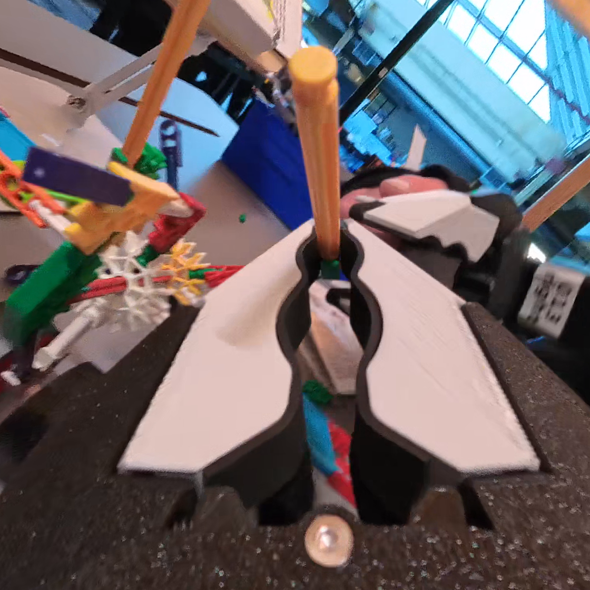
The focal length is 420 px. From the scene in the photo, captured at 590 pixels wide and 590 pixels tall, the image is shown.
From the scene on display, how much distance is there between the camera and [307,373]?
37.1 centimetres

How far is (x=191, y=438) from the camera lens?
2.79 inches

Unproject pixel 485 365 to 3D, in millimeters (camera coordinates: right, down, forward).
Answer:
(36, 13, 77)

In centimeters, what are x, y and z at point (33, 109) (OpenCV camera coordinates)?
(-20.1, -14.7, 34.9)

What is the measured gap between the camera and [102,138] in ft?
1.333

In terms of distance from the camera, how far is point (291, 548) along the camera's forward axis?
0.053m

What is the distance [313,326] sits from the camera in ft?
1.343

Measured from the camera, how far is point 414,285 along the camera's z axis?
0.099 metres

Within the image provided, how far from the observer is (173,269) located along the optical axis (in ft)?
0.679

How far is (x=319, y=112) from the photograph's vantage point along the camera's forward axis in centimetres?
6.2

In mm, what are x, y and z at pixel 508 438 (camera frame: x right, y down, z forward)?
(34, 22, 65)

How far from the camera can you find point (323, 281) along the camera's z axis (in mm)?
516
